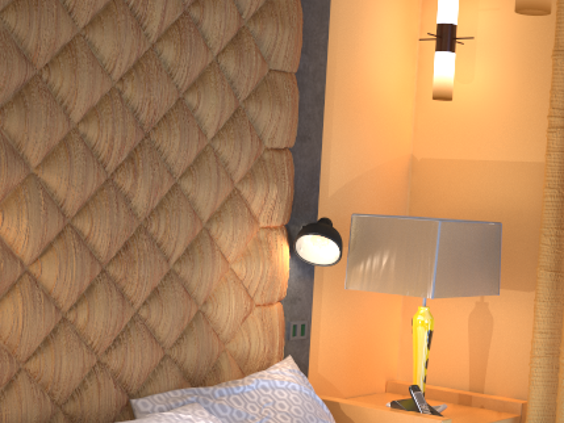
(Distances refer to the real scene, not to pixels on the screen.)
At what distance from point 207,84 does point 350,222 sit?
3.55 ft

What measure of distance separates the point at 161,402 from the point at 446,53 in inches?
75.4

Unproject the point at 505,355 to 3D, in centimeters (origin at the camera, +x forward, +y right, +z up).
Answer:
(488, 95, -61)

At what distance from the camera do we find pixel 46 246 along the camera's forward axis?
3673mm

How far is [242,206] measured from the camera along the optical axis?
14.0 feet

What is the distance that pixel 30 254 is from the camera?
3.60 meters

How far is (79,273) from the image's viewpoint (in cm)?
372

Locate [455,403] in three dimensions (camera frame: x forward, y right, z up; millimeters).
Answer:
(4928, 739, -825)

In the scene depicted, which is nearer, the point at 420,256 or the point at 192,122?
the point at 192,122

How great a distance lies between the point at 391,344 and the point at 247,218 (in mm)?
1225

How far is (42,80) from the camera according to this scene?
3.62 m

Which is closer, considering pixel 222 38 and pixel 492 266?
pixel 222 38

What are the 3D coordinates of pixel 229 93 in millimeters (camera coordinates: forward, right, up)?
(4187, -181, 415)

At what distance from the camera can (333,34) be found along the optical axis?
4.76 metres

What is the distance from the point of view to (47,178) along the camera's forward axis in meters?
3.64

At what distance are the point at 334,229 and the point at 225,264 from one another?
474mm

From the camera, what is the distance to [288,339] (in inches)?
180

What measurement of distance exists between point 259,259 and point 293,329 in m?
0.38

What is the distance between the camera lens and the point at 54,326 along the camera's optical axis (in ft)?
12.2

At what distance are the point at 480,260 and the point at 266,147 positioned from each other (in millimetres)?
951

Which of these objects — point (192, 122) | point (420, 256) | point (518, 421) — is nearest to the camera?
point (192, 122)

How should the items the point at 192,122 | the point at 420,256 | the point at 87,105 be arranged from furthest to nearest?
the point at 420,256, the point at 192,122, the point at 87,105

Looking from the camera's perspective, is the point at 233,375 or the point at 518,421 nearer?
the point at 233,375
